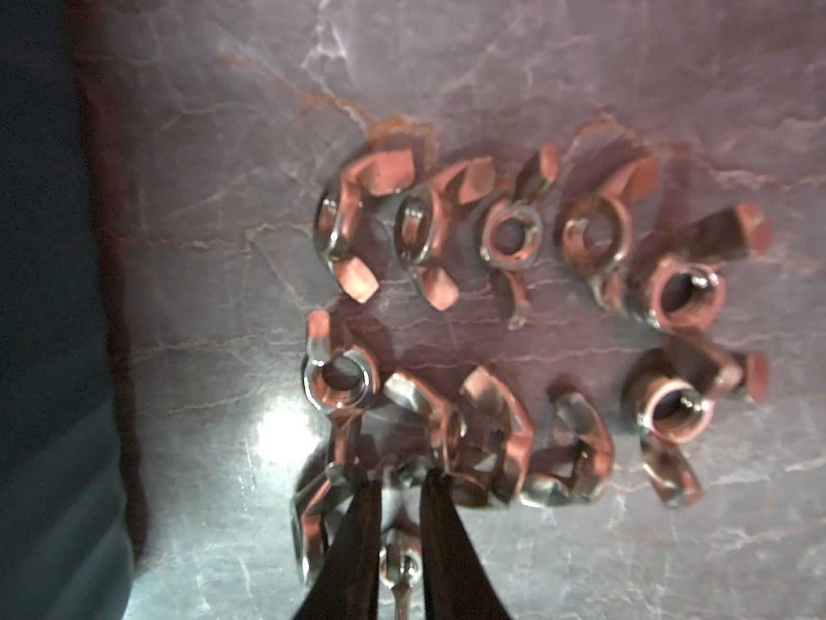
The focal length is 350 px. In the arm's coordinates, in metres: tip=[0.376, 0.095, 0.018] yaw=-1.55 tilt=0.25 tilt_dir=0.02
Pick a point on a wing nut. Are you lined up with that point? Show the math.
Wing nut: at (400, 569)
Spot straight below the gripper: (398, 486)
Gap right in the image ≈ 0.000 m
Gap up in the image ≈ -0.025 m
Image right, in the arm's axes = (cos(yaw), sin(yaw)) = (cos(-1.55), sin(-1.55)) = (0.021, -1.000)
Image up, in the arm's axes = (-sin(yaw), cos(yaw)) = (1.000, 0.021)
Move = gap right × image right + gap up × image up = 0.000 × (0.021, -1.000) + (-0.025) × (1.000, 0.021) = (-0.025, -0.001) m
Target = tip + move = (0.376, 0.095) + (-0.025, -0.001) = (0.351, 0.094) m
Length of the move = √((-0.025)² + (-0.001)²) = 0.025 m
Lined up (within 0.02 m)? 0.025 ≥ 0.02, so no
